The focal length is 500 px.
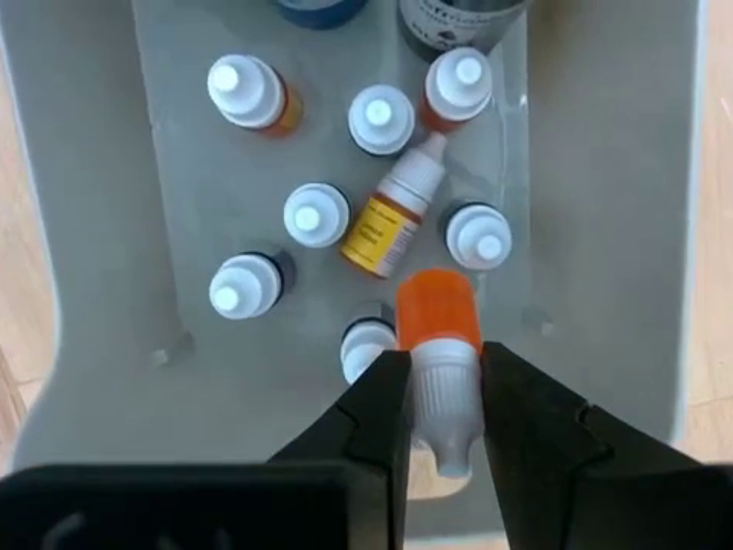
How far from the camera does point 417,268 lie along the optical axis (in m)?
0.168

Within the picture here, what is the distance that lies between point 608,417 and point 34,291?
0.188 meters

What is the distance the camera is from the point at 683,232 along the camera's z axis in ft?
0.291

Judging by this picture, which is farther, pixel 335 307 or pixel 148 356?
pixel 335 307

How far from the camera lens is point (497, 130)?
15.9cm

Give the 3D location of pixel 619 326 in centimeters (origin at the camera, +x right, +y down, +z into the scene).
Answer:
(6.0, 1.2, 11.3)

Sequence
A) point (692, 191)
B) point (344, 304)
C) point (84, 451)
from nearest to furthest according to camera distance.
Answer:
point (692, 191), point (84, 451), point (344, 304)

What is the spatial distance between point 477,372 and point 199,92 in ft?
0.413

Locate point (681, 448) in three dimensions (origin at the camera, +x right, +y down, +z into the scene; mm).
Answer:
(123, 67, 184)

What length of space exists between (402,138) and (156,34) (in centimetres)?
8.9

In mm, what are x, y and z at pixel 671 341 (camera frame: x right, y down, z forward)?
(61, 13, 95)

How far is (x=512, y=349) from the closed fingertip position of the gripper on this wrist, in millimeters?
65

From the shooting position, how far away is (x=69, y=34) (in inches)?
5.09

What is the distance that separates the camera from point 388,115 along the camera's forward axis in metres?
0.123

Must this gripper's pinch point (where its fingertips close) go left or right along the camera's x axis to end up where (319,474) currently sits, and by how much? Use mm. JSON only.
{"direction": "left", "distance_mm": 21}

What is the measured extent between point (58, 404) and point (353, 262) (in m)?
0.083

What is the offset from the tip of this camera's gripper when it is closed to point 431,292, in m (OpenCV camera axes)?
(-0.002, -0.015, 0.007)

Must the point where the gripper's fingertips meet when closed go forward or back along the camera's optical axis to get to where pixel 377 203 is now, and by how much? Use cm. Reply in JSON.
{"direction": "forward", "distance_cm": 4.1}

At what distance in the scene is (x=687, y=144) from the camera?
8.5 cm

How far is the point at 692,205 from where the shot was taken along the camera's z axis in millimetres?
87

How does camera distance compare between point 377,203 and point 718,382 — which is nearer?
point 377,203

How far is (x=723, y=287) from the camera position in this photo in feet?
0.559

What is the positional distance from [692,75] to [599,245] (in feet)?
0.155

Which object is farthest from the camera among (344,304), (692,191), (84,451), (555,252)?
(344,304)

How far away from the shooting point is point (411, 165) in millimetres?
149

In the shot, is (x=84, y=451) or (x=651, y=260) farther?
(x=84, y=451)

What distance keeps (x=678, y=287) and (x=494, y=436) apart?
1.80 inches
